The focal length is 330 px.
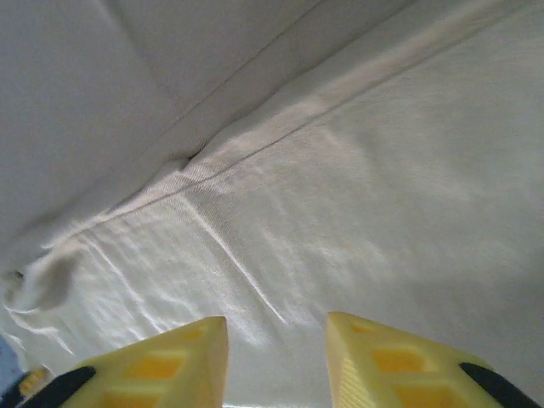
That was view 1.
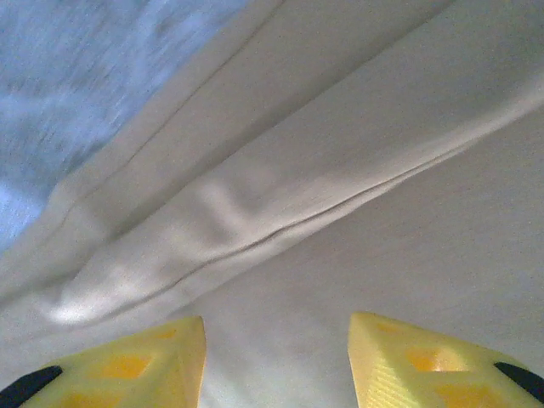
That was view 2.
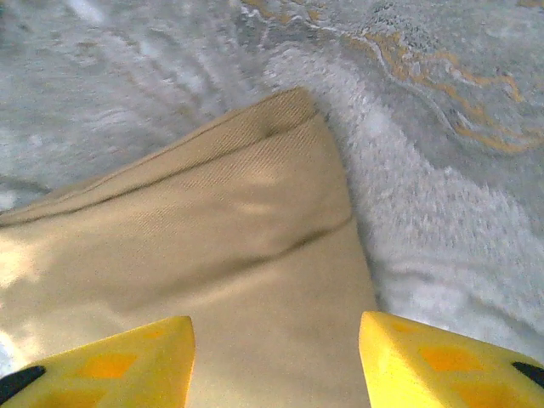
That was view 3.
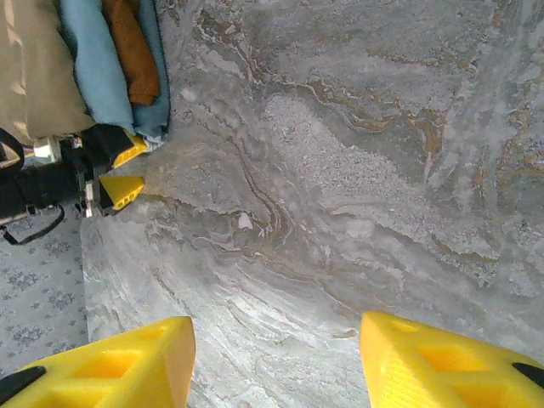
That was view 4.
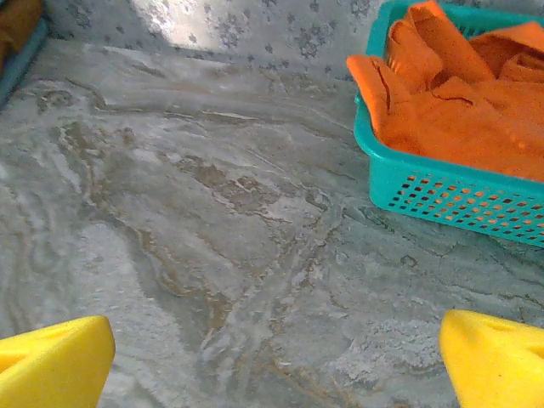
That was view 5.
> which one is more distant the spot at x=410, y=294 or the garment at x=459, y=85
the garment at x=459, y=85
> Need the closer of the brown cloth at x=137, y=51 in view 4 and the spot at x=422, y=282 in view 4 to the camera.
the spot at x=422, y=282 in view 4
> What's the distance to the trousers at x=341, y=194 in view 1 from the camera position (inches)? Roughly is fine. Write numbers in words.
seven inches
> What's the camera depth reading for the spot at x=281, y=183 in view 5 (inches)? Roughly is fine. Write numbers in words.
fourteen inches
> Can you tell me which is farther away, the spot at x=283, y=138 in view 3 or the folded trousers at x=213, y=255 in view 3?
the folded trousers at x=213, y=255 in view 3
